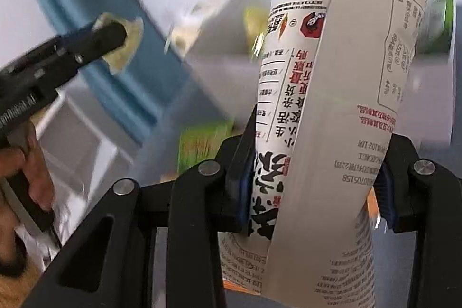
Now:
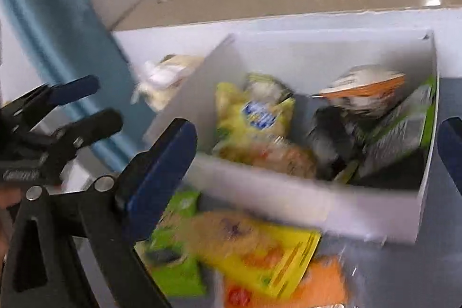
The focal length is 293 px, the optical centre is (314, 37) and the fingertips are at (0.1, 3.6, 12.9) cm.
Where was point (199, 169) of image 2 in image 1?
[229, 78]
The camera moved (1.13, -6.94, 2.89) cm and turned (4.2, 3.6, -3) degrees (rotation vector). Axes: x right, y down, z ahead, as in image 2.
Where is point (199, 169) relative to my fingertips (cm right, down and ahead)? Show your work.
Same point in image 1: (229, 78)
Lens distortion: too large to triangulate
Depth by eye ~ 25.3 cm
Right of the camera ~ -11.4 cm
Down from the camera ~ 13.1 cm
Offset = (right, down, depth) - fingertips = (-11.4, 13.1, 25.3) - (0.1, 3.6, 12.9) = (-11.5, 9.5, 12.4) cm
Between the fingers? no
